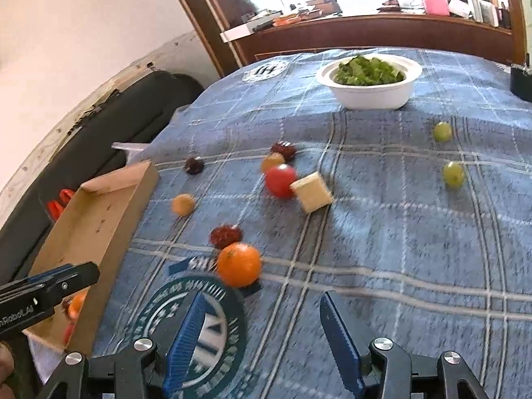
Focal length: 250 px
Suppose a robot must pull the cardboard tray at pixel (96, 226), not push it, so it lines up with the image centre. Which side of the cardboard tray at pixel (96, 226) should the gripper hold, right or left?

Right

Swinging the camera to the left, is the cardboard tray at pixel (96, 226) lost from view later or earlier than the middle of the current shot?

Later

